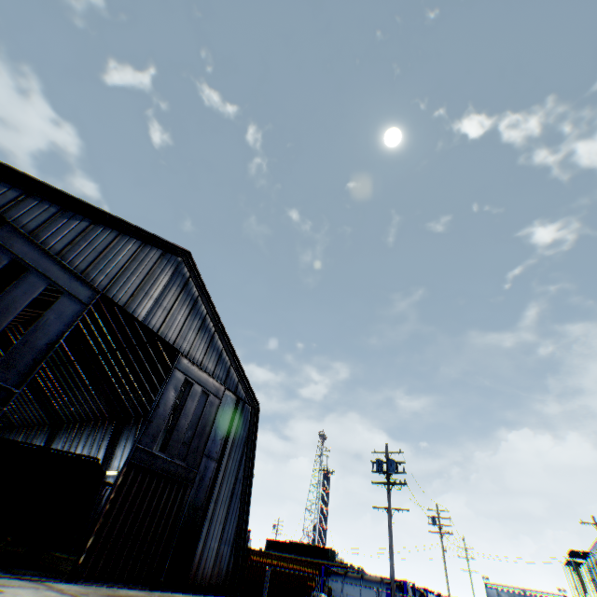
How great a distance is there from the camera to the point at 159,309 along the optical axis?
1822 cm

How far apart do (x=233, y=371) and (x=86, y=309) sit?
11.0 m

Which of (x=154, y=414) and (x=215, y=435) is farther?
(x=215, y=435)

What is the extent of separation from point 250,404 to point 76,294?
14.2 meters

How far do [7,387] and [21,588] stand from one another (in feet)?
21.1

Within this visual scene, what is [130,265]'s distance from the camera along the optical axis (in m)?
17.2

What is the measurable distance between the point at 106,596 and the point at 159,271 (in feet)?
48.8

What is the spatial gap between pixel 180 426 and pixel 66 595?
8.35 meters

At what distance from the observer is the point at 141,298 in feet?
56.7

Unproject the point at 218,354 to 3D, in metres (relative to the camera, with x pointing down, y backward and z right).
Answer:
(4.10, -21.69, -5.79)

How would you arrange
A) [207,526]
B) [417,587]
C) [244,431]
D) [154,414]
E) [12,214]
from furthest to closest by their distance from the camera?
1. [417,587]
2. [244,431]
3. [207,526]
4. [154,414]
5. [12,214]

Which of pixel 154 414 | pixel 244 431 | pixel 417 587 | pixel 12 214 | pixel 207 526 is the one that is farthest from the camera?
pixel 417 587

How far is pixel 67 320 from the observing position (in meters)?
13.6

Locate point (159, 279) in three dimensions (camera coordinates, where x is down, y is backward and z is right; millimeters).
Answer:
(-1196, -18672, -8723)

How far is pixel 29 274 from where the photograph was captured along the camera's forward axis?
1274 centimetres

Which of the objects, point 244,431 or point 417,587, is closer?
point 244,431

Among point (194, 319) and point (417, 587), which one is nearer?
point (194, 319)

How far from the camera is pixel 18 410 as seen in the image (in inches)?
1588

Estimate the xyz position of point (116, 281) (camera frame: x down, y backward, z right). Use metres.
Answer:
(-0.94, -16.20, -9.90)

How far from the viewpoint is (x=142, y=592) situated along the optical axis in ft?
41.4

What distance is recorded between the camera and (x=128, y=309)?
16.4 meters

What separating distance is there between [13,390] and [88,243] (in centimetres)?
744

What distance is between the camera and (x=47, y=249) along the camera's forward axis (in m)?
13.5
